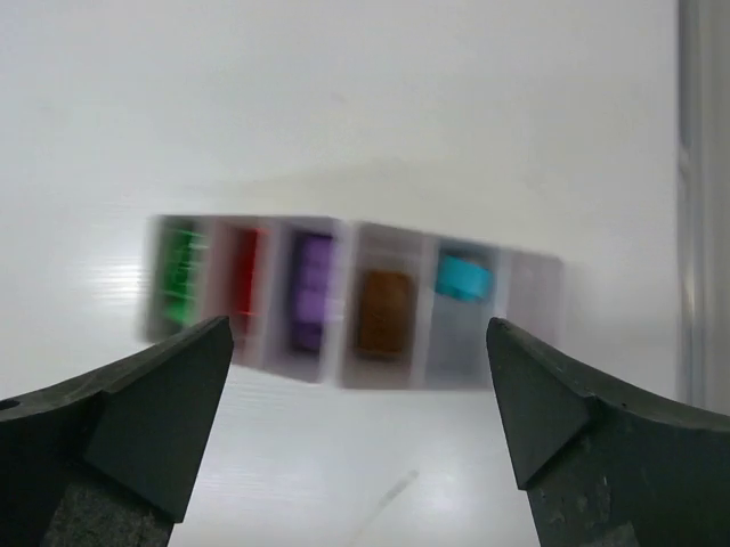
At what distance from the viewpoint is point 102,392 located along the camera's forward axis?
83mm

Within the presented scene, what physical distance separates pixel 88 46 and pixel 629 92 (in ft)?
1.51

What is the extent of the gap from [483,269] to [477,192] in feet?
0.35

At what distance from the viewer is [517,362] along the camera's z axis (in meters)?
0.12

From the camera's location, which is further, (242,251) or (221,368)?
(242,251)

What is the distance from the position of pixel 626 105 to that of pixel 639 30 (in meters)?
0.07

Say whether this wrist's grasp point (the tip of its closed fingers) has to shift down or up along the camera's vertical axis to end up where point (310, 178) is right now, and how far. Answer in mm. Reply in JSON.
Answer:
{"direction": "up", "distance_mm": 96}

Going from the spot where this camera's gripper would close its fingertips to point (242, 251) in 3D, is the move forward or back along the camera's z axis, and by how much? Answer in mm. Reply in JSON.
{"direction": "forward", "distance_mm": 163}

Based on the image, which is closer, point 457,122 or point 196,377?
point 196,377

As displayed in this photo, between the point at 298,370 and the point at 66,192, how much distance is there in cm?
27.3

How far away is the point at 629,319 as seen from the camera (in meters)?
0.36

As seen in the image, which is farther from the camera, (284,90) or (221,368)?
(284,90)

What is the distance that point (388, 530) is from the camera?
36.4 centimetres

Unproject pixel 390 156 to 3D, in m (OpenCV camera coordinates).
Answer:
(0.013, -0.094, 0.372)

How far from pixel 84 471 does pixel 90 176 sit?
0.38 metres

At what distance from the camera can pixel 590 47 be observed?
0.37 metres

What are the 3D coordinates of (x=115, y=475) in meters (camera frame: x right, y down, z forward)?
(-0.050, 0.039, 0.085)

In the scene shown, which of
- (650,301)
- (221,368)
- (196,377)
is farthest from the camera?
(650,301)

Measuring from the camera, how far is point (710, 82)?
36.8 centimetres

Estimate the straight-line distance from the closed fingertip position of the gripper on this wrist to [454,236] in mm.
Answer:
235

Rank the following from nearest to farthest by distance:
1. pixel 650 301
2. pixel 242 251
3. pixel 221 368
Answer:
pixel 221 368 < pixel 242 251 < pixel 650 301

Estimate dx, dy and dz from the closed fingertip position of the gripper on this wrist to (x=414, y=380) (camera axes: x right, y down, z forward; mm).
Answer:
(29, 46, 118)

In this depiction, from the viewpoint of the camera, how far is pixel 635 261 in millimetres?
364

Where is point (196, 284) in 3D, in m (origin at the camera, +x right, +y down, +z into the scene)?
(-0.121, 0.010, 0.304)

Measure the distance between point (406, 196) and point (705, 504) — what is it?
0.33 m

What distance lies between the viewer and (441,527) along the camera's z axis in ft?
1.19

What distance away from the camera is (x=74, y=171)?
0.38 metres
